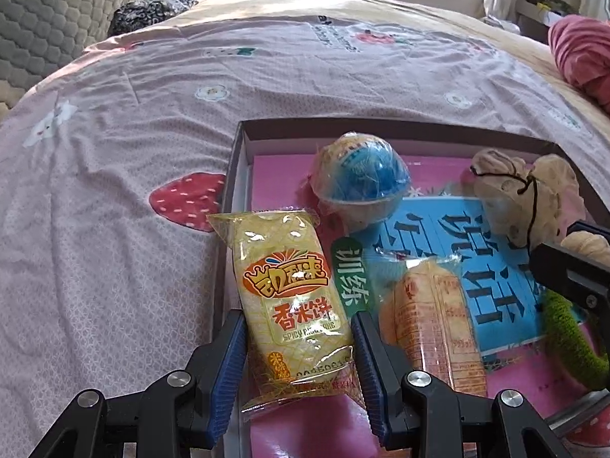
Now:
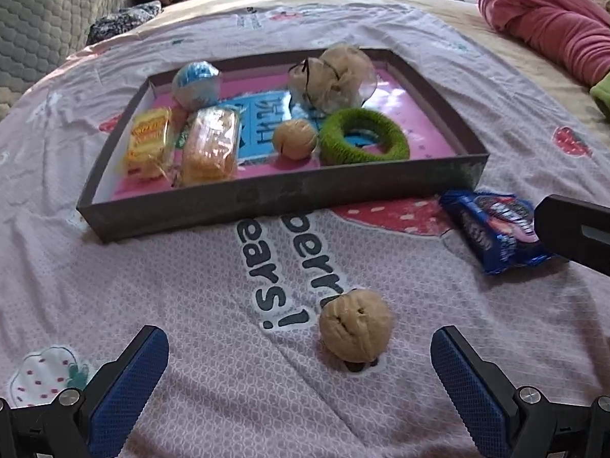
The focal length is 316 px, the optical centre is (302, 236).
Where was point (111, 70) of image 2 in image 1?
[151, 80]
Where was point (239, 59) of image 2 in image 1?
[392, 123]
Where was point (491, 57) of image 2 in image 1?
[601, 140]
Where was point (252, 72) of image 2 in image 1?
[406, 146]
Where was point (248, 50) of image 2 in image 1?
[369, 92]
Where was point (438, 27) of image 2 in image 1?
[538, 85]
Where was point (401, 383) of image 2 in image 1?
out of view
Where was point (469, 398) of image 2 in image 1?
on the gripper
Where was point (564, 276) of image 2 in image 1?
out of view
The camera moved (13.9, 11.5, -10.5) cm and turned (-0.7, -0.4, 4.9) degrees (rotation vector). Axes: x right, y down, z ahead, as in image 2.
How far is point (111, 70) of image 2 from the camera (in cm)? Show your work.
Same point in image 1: (151, 80)
Lens distortion: too large to triangulate
Estimated depth ~ 43.1 cm
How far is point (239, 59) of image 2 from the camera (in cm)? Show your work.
Same point in image 1: (392, 123)
Lens distortion: too large to triangulate
Estimated depth ~ 32.9 cm
